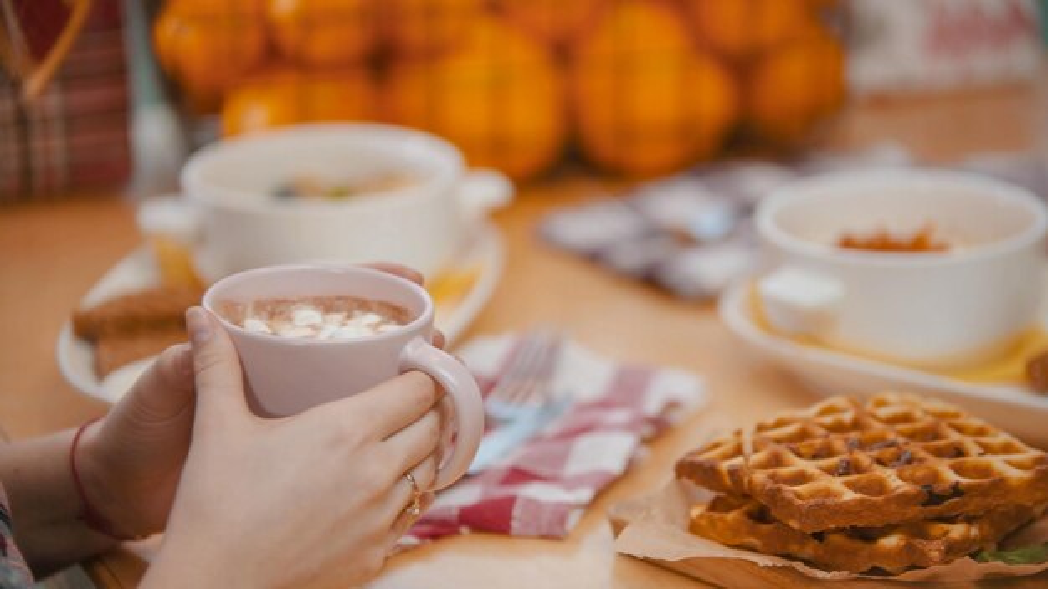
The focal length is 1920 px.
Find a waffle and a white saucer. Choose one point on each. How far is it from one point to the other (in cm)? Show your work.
Waffle: at (854, 542), depth ≈ 65.8 cm
White saucer: at (149, 275), depth ≈ 92.3 cm
Gap across the image ≈ 30.8 cm
Depth gap = 92.3 - 65.8 = 26.5 cm
Total distance = √(gap across the image² + depth gap²) = √(30.8² + 26.5²) = 40.6 cm
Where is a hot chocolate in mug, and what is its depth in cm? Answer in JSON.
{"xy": [344, 355], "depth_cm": 62.5}
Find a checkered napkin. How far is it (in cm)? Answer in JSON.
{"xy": [563, 447], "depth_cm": 76.7}
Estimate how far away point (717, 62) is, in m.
1.05
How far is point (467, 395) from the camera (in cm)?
62.6
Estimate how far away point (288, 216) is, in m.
0.86
